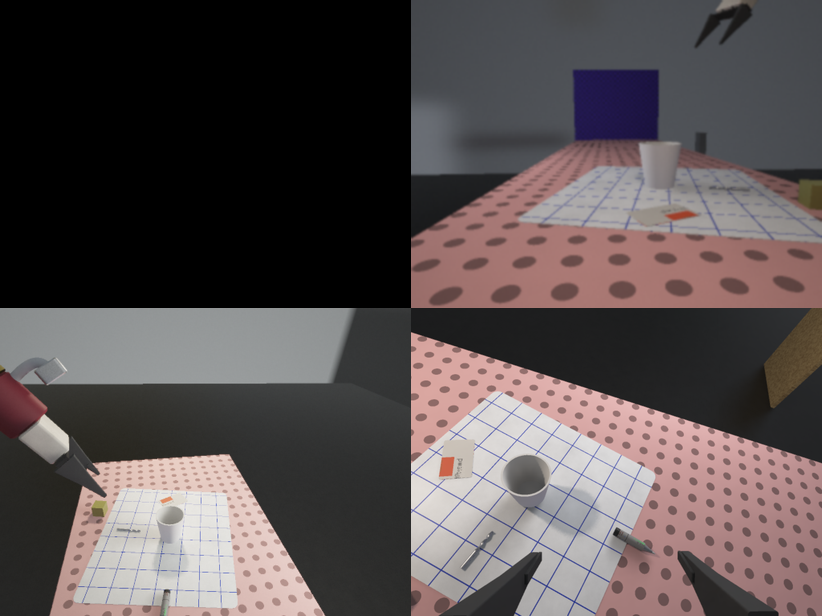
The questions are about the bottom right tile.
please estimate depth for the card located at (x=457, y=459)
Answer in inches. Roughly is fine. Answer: 19in
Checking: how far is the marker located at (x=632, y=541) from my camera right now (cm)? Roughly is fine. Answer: 47cm
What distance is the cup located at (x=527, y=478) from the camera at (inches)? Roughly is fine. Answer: 19in
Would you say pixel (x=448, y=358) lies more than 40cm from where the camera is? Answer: yes
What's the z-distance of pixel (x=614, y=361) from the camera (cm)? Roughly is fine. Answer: 200cm
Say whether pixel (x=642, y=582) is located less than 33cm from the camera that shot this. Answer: no
